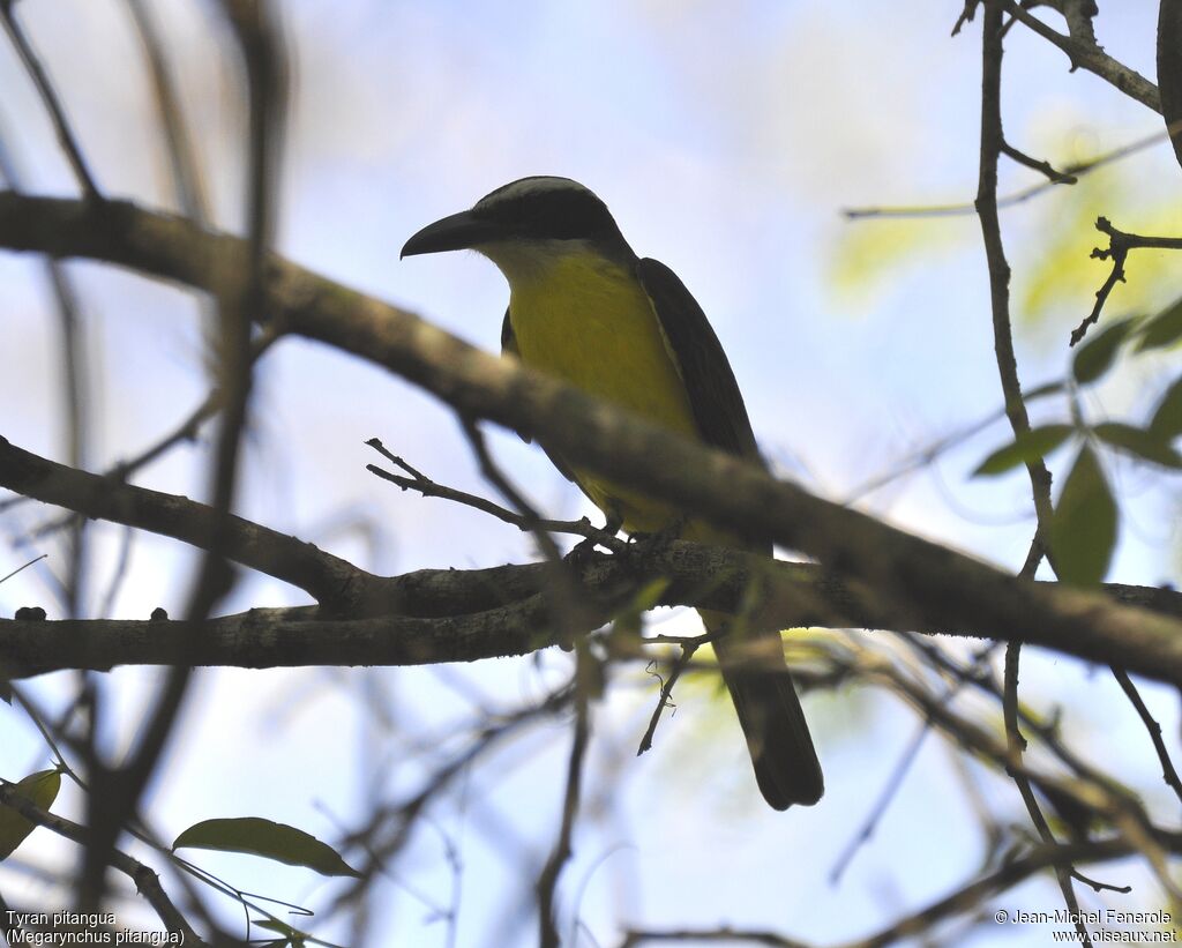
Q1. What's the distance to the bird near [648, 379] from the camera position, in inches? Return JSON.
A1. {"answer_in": 22.7}

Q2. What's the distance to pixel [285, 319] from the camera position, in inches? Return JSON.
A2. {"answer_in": 12.2}

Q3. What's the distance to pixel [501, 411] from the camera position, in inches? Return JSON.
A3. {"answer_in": 12.2}

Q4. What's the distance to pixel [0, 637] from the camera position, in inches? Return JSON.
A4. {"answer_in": 17.8}

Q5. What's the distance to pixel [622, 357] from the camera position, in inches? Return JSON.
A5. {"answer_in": 22.8}

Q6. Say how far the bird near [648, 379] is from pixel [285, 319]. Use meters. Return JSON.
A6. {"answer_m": 0.275}

